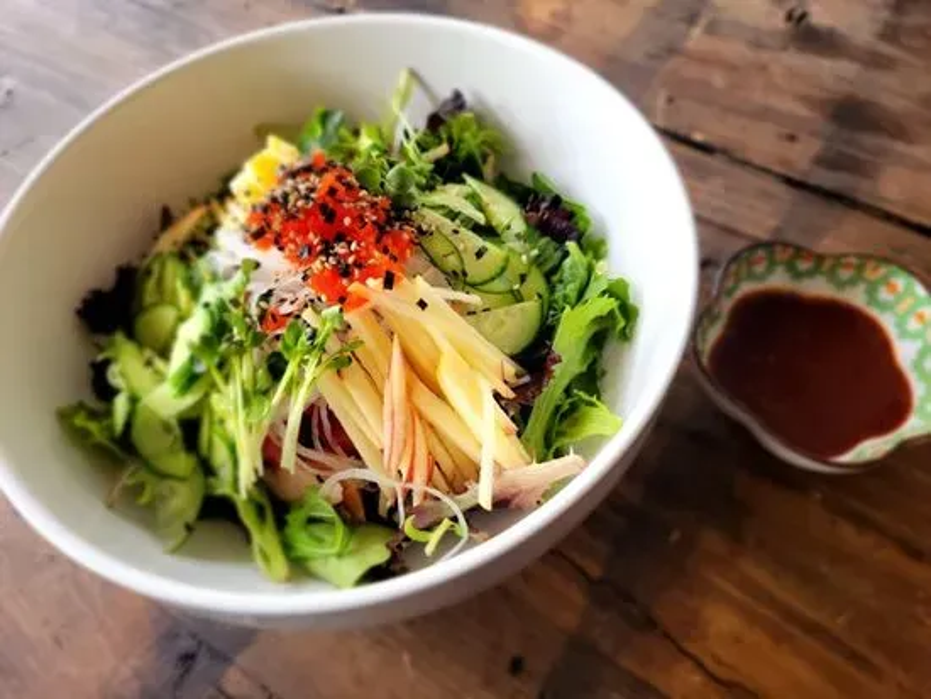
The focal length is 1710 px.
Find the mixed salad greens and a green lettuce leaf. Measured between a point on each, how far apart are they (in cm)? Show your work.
Mixed salad greens: at (354, 346), depth ≈ 48.8 cm
Green lettuce leaf: at (579, 356), depth ≈ 50.1 cm
Gap across the image ≈ 6.5 cm
Depth gap = 50.1 − 48.8 = 1.3 cm
Straight-line distance = √(gap across the image² + depth gap²) = √(6.5² + 1.3²) = 6.6 cm
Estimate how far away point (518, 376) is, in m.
0.504
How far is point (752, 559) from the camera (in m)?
0.519
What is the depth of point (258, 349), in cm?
50.7
